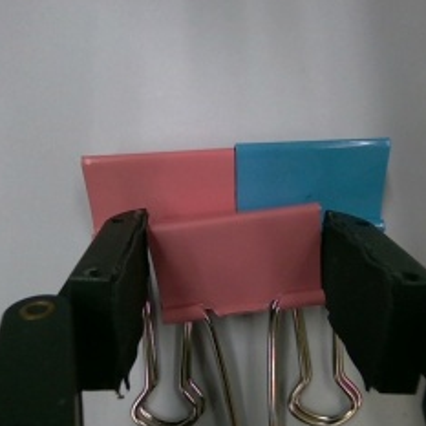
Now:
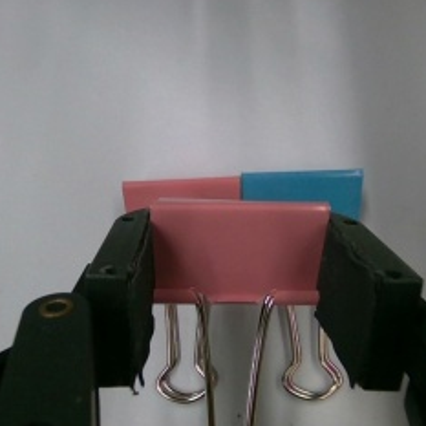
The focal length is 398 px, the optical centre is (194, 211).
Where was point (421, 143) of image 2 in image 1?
out of view
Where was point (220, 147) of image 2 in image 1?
[205, 112]
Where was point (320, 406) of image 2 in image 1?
out of view
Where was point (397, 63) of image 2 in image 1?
[418, 8]
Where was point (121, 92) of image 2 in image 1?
[82, 45]
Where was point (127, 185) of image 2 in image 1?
[88, 160]
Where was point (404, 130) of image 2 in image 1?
out of view
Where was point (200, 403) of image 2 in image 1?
out of view
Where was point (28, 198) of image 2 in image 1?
out of view
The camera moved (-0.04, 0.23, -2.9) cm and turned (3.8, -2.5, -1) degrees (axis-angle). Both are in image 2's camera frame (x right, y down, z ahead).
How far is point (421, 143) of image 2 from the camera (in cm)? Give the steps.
Match in image 1: out of view, so can't triangulate
Depth by eye ≈ 15.7 cm
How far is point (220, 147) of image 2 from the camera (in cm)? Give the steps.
Match in image 1: (205, 112)
Lens distortion: small
With the camera's turn undone = (205, 112) rotated by (-3.8, 2.5, 1) degrees = (224, 140)
Disparity in y = 140 − 147 = -7 px, too small to triangulate
Depth by eye ≈ 16.2 cm
